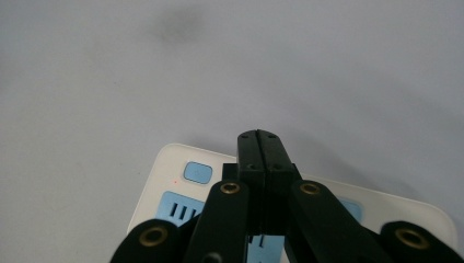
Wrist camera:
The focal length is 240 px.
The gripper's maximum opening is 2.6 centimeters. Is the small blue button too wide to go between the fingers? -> no
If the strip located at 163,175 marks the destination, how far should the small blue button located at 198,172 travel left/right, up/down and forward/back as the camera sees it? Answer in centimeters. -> left: 2.3, down: 0.3 and forward: 0.4
